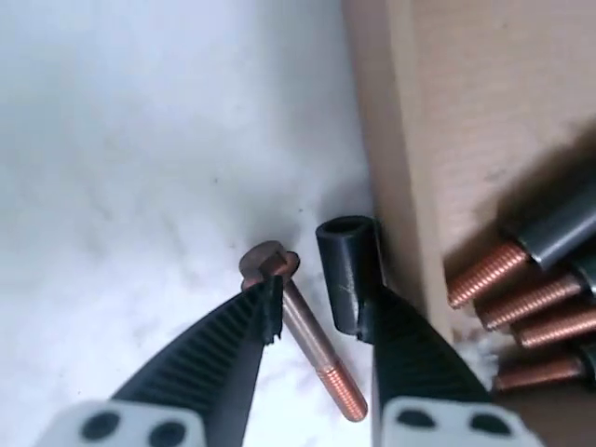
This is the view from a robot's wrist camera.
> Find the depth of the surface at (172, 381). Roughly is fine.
89 millimetres
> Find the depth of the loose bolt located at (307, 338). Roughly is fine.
149 millimetres
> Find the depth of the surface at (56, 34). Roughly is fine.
125 millimetres
